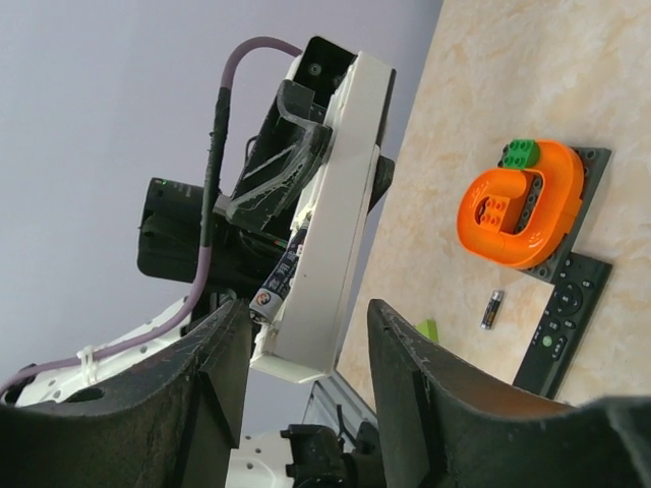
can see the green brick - Yes
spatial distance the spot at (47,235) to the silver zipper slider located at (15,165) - Not visible
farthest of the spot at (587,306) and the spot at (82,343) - The spot at (82,343)
